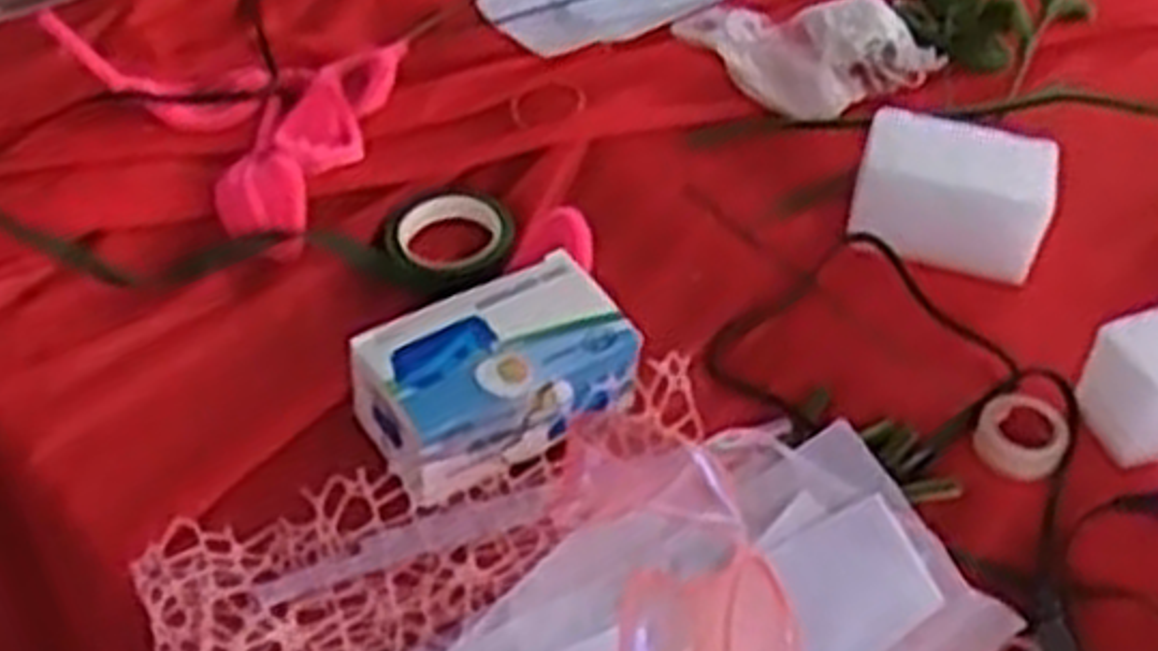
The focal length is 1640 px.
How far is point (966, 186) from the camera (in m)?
0.735
